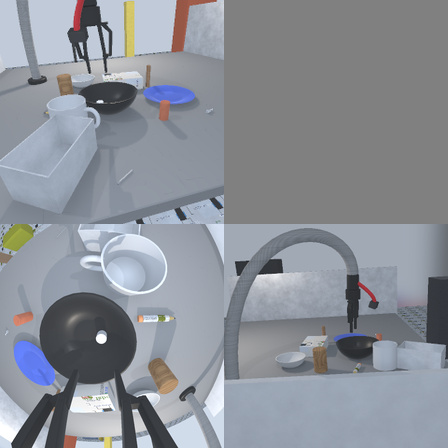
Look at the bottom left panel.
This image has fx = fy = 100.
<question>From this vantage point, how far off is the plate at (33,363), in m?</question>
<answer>It's roughly 0.247 m from the lens.</answer>
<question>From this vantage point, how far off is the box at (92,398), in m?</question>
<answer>It's roughly 0.238 m from the lens.</answer>
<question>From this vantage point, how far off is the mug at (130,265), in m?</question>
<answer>It's roughly 0.171 m from the lens.</answer>
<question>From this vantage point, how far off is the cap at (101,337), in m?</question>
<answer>It's roughly 0.197 m from the lens.</answer>
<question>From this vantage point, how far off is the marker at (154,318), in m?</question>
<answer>It's roughly 0.201 m from the lens.</answer>
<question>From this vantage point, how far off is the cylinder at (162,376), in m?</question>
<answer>It's roughly 0.191 m from the lens.</answer>
